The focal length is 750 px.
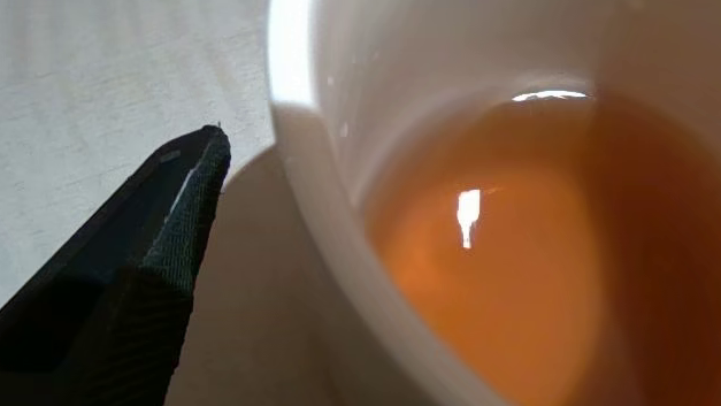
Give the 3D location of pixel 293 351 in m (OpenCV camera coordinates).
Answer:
(-0.014, 0.033, 0.167)

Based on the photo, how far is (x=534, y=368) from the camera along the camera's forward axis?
5.64 inches

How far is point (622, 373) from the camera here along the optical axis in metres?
0.141

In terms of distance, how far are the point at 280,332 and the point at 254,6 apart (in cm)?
9.2

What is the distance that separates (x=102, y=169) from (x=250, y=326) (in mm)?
54

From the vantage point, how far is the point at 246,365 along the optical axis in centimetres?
16.6

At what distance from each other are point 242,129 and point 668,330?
0.111m

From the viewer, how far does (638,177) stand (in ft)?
0.480

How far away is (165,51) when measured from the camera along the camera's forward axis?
20.1cm

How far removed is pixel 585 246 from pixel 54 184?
12.4 centimetres

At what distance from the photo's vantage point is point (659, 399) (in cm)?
13.6

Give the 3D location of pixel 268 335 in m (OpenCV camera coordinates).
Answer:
(-0.020, 0.029, 0.168)

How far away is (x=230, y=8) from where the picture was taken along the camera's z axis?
0.207m

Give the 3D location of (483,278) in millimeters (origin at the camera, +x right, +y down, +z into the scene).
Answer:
(25, 15, 148)

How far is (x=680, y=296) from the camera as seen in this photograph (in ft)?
0.458

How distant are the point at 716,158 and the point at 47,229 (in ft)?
0.481

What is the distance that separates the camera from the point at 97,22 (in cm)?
20.5
